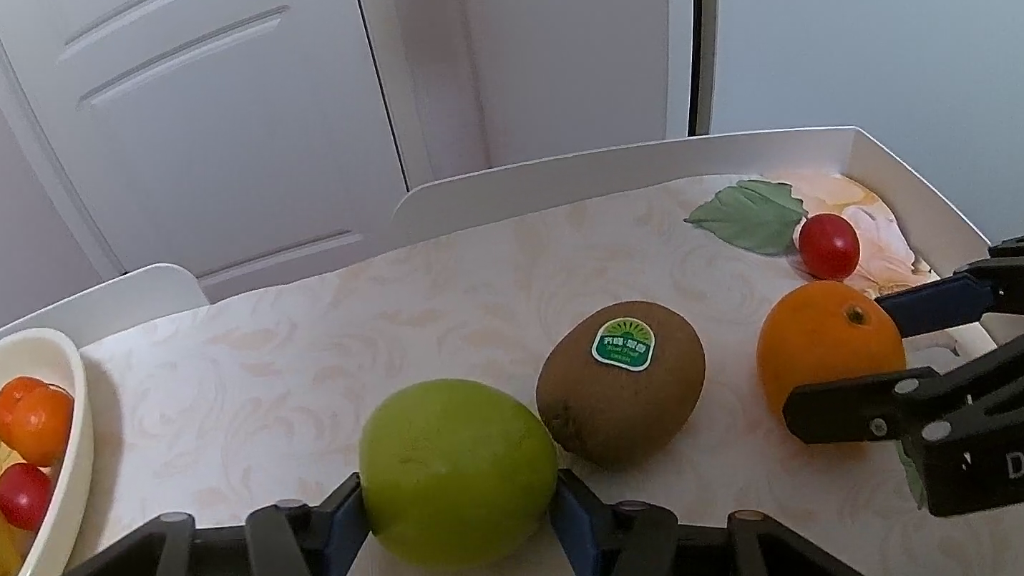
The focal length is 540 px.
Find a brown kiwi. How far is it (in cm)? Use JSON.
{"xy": [622, 381], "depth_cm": 15.0}
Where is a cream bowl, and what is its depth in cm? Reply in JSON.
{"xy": [80, 412], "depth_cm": 18.1}
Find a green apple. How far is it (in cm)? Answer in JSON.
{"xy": [457, 471], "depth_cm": 12.2}
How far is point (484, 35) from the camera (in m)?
0.789
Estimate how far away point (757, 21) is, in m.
0.250
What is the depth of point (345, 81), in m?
0.955
